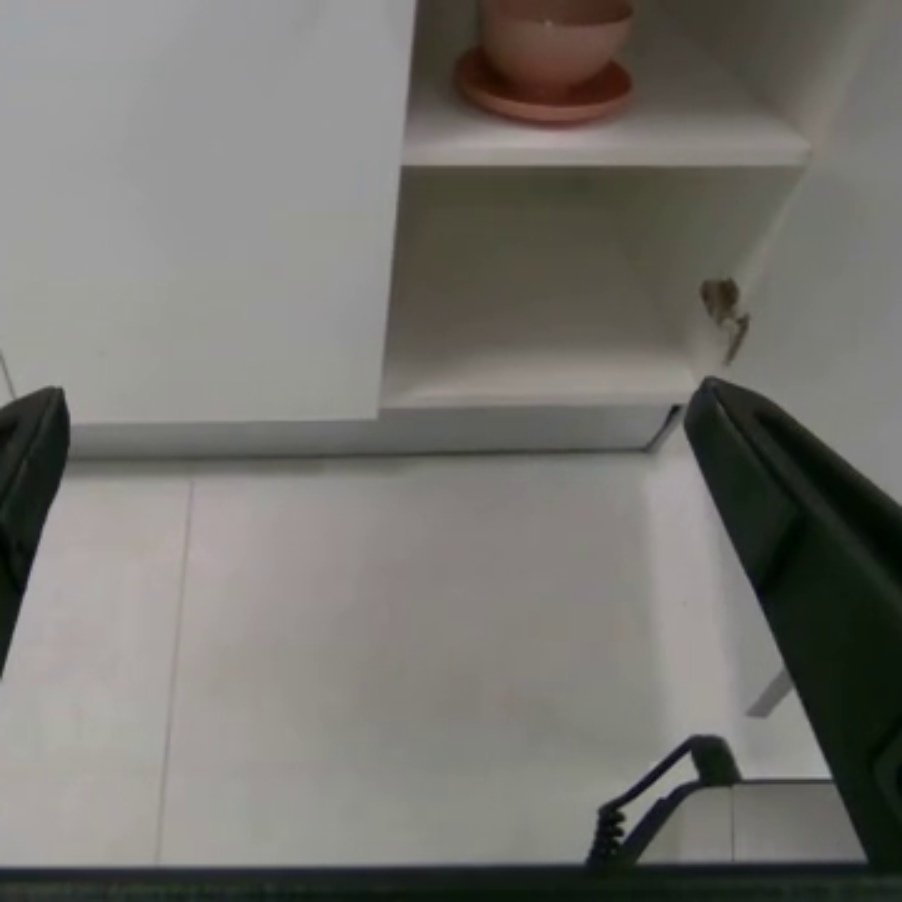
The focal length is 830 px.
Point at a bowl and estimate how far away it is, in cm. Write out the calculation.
Location: (554, 38)
Edge pixels: (484, 50), (617, 50)
Span in pixels = 617 − 484 = 133 px
Physical span ≈ 12.0 cm
Distance from the camera = focal length × physical span ÷ span in pixels = 830 × 12.0 ÷ 133 = 74.9 cm
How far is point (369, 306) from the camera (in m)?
0.813
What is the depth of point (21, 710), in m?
0.785
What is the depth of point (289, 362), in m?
0.854
